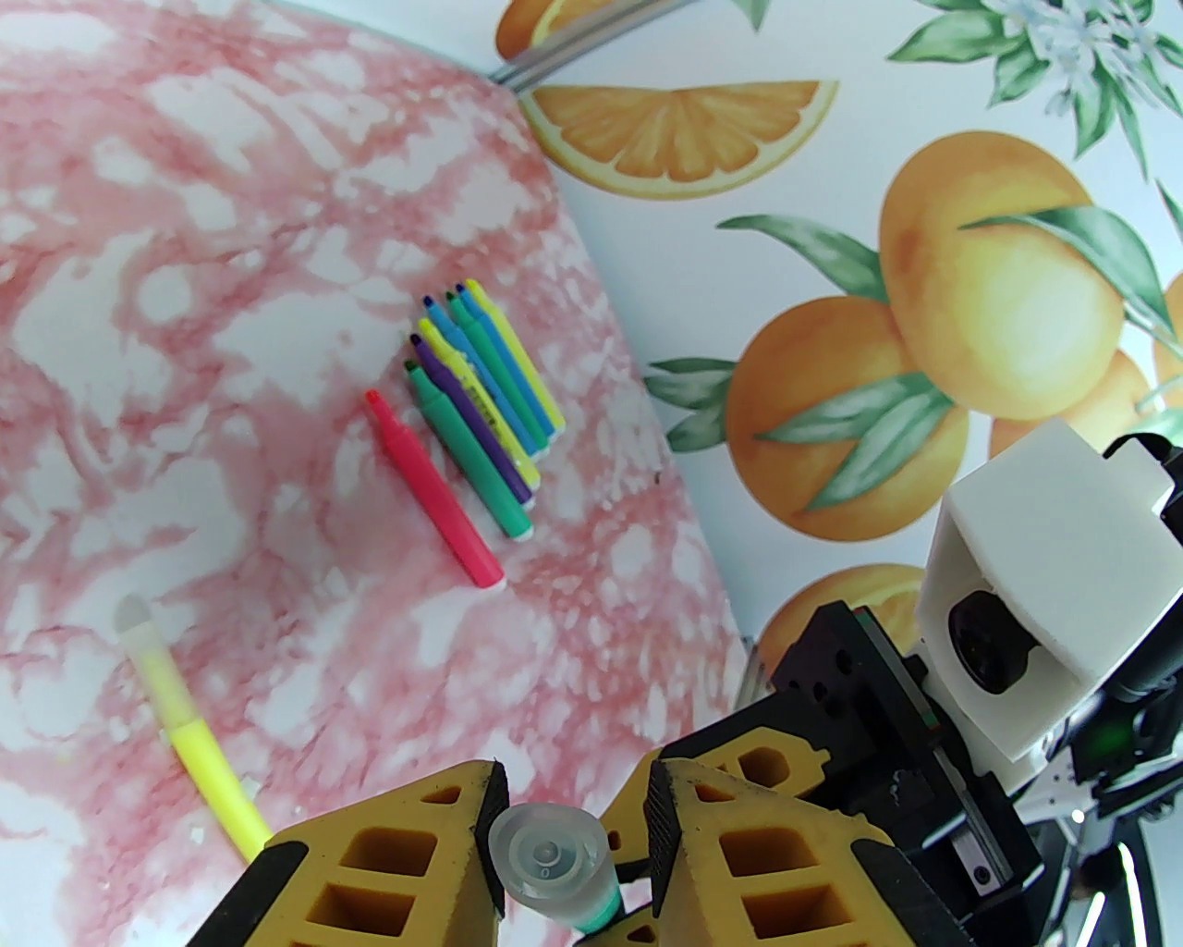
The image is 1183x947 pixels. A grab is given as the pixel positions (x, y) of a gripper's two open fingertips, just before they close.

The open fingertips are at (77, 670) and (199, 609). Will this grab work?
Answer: No

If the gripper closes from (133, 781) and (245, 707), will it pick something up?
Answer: Yes

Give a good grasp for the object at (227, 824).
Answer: [[154, 770], [229, 726]]

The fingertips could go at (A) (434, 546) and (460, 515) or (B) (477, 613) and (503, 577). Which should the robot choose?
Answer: A

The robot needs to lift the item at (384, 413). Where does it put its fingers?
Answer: [[402, 532], [456, 478]]

